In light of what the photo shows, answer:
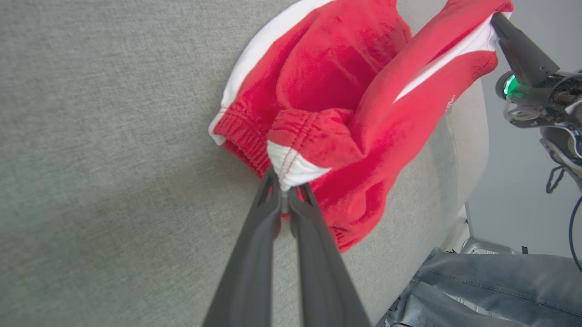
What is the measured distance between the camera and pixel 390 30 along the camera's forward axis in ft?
0.828

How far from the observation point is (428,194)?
0.311 meters

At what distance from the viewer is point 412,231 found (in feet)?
0.948

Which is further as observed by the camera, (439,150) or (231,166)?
(439,150)

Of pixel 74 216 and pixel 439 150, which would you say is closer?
pixel 74 216

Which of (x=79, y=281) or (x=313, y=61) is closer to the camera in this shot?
(x=79, y=281)

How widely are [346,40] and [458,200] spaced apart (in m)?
0.339

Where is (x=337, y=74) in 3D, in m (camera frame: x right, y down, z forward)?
(0.043, -0.075, 0.200)

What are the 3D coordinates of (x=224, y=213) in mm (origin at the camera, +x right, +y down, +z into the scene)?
(-45, 39, 154)

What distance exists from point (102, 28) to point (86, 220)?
0.111m

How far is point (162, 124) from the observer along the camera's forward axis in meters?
0.138

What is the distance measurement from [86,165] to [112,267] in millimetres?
59

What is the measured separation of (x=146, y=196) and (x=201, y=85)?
0.079 metres

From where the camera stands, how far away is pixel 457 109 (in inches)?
14.79

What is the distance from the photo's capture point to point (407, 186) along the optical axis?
10.89 inches

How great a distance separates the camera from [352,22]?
0.723ft

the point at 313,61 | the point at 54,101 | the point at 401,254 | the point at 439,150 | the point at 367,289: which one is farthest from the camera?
the point at 439,150

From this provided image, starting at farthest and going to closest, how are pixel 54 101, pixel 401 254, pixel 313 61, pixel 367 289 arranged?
pixel 401 254 > pixel 367 289 > pixel 313 61 > pixel 54 101

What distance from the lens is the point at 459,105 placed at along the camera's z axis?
380 millimetres

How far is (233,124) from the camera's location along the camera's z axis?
0.489ft

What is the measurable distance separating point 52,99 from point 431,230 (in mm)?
415

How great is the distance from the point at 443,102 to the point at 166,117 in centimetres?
23.4

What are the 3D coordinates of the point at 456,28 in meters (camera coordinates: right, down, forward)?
(0.142, -0.110, 0.182)
